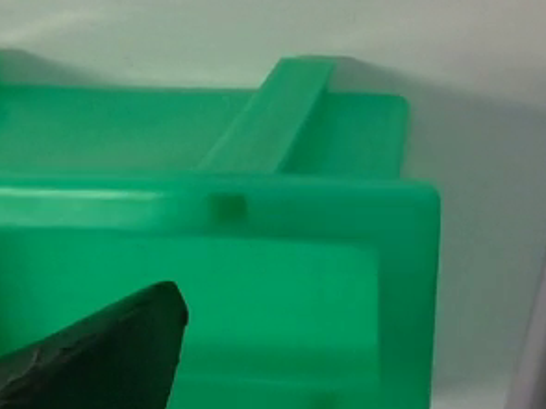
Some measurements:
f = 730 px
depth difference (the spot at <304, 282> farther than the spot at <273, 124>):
6.9 centimetres
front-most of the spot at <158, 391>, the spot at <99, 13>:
the spot at <158, 391>
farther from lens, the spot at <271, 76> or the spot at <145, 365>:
the spot at <271, 76>
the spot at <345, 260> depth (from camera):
21.1 centimetres
